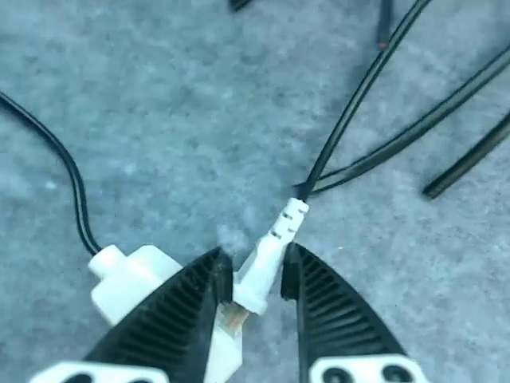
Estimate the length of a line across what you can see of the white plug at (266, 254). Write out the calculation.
Actual size ≈ 4.1 cm
Endpoints: (244, 307), (290, 198)
Size in pixels = √((290 − 244)² + (307 − 198)²) = 118 px
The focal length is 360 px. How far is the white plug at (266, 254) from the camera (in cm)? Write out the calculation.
Depth = focal length × actual size ÷ size in pixels = 360 × 4.1 ÷ 118 = 12.5 cm
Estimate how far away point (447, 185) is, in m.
0.129
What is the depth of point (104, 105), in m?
0.131
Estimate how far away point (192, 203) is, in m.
0.132
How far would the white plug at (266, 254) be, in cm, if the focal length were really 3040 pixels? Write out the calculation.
Depth = focal length × actual size ÷ size in pixels = 3040 × 4.1 ÷ 118 = 105.6 cm
